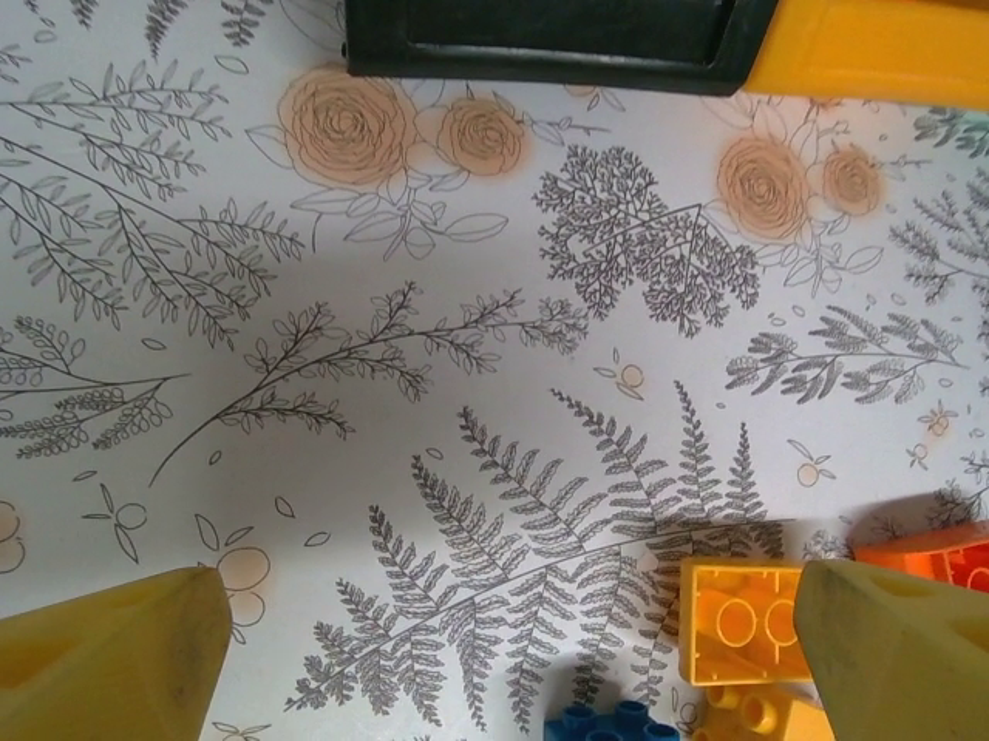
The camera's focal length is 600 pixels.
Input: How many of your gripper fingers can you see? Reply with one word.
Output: Two
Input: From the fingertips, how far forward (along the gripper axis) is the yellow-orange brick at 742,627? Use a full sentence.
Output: Measured along the approach axis, the fingertips are short of the yellow-orange brick at 742,627 by 52 mm.
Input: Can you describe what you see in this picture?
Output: I see my two yellow gripper fingers over a white surface printed with ferns, leaves and flowers, with some colourful toy bricks at the lower right and dark and yellow-orange objects along the top.
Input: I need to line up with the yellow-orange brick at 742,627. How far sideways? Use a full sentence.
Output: To be in line with the yellow-orange brick at 742,627, the fingertips should slide 67 mm right.
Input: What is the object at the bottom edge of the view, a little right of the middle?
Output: It is a blue toy brick with round studs.
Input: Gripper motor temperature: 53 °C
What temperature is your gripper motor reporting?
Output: It's at 53 °C.
